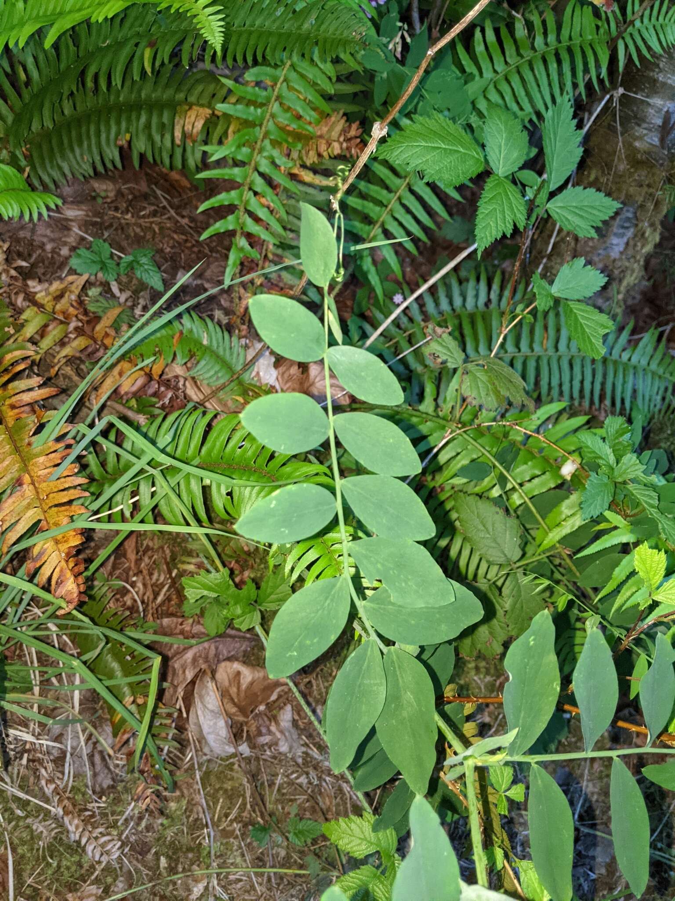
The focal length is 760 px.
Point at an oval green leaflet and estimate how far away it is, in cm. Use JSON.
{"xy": [531, 682], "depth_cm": 26.6}
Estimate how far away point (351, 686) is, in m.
0.271
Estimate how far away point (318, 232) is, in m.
0.233
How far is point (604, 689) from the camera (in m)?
0.275
